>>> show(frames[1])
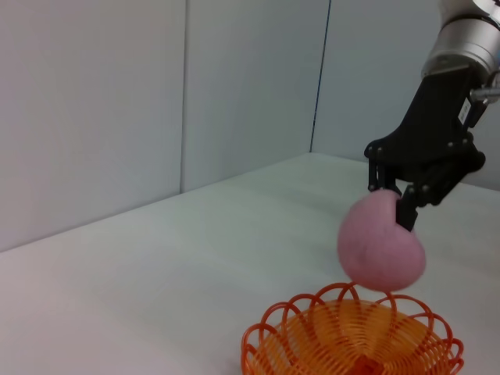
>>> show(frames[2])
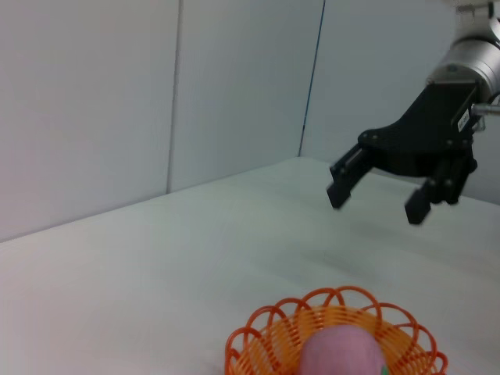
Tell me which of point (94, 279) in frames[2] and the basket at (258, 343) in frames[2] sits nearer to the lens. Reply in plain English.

The basket at (258, 343) in frames[2].

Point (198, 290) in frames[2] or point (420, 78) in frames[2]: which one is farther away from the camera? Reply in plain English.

Point (420, 78) in frames[2], I'd say.

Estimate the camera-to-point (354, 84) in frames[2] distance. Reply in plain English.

It's roughly 87.0 centimetres from the lens.

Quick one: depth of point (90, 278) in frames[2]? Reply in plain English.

Somewhere near 43.1 centimetres.

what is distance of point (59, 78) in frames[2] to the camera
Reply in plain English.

It's roughly 47.7 centimetres from the lens.

